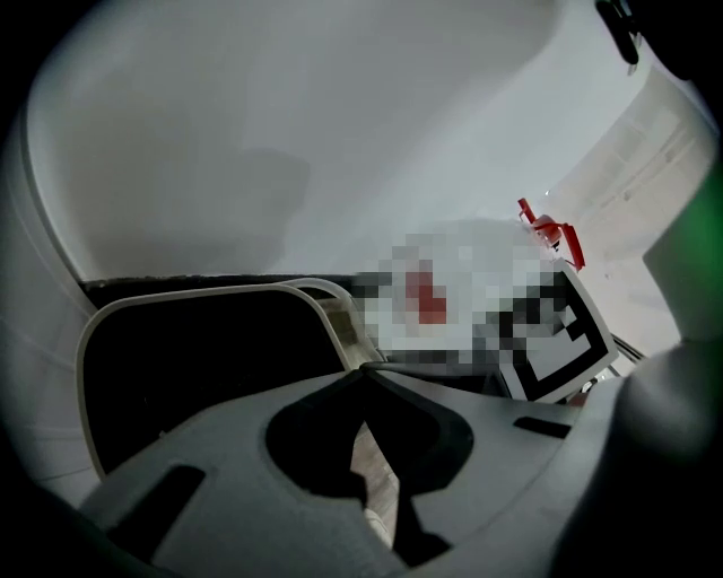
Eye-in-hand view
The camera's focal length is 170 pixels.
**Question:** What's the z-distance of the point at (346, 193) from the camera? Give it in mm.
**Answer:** 204 millimeters

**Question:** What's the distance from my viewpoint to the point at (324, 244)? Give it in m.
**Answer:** 0.272 meters

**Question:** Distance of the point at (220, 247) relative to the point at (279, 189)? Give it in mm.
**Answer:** 109 millimeters

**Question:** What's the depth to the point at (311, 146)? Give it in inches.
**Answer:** 5.3 inches

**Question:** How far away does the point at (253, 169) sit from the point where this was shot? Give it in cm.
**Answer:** 12.9 centimeters

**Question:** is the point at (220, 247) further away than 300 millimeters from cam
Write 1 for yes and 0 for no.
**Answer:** 0

